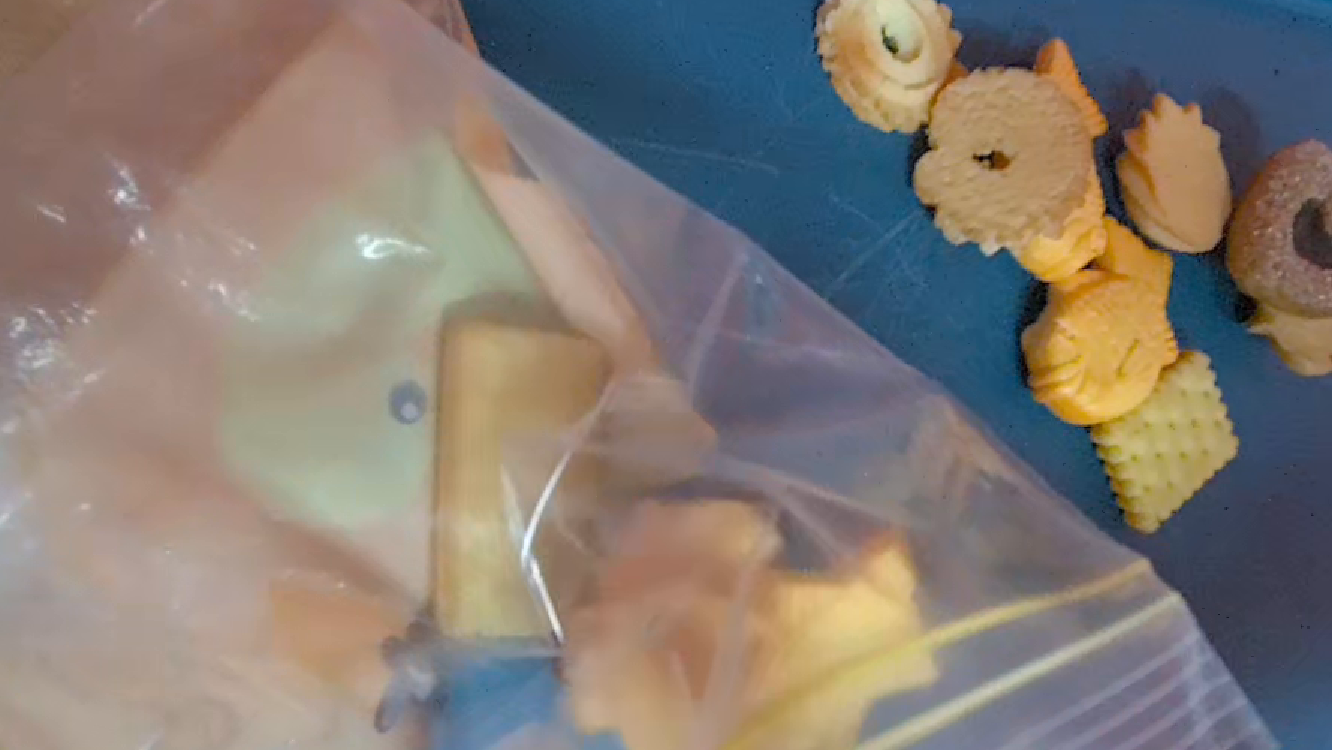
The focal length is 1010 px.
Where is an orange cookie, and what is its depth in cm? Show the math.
Pixel: (1007, 181)
Opposite edges: (913, 181), (1087, 134)
Size in the image = sqrt((1087 - 913)**2 + (181 - 134)**2) = 180 px
True size ~ 4.2 cm
Distance = focal length * true size / size in the image = 1010 * 4.2 / 180 = 23.6 cm
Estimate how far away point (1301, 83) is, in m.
0.336
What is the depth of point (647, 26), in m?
0.228
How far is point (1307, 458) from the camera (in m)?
0.317
